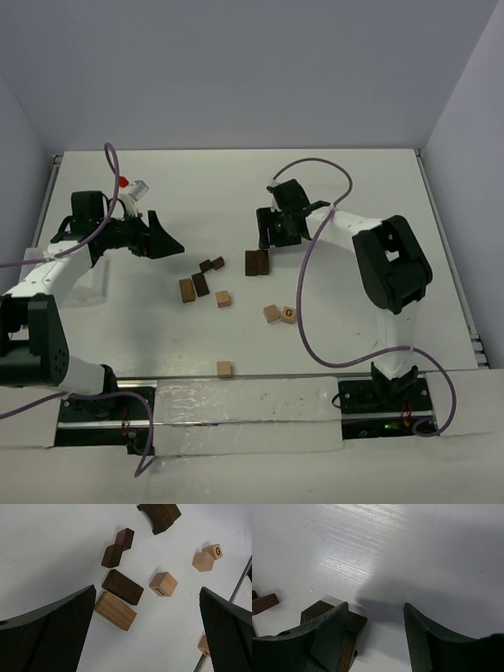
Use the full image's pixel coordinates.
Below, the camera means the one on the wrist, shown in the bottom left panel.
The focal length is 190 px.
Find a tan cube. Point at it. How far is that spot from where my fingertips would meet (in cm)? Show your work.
Where the fingertips would meet: pixel (146, 589), depth ≈ 14.9 cm
Tan cube: pixel (163, 583), depth ≈ 30.4 cm
Forward = object depth - fingertip depth = 30.4 - 14.9 = 15.5 cm
Right of the fingertips ≈ 2.1 cm
Down from the fingertips ≈ 0.9 cm
Straight-line distance = sqrt(forward^2 + right^2 + down^2) = sqrt(15.5^2 + 2.1^2 + 0.9^2) = 15.7 cm
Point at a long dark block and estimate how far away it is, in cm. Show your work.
Pixel: (122, 587)
Edge pixels: (106, 577), (140, 597)
Size in the image = sqrt((140 - 106)^2 + (597 - 577)^2) = 39 px
Physical size ≈ 6.0 cm
Distance = focal length * physical size / size in the image = 190 * 6.0 / 39 = 29.2 cm
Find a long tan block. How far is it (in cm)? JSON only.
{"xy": [115, 610], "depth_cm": 26.2}
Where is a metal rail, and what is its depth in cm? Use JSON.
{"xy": [246, 570], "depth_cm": 54.1}
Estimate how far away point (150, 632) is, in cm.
31.1
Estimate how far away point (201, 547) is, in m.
0.425
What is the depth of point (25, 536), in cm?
21.9
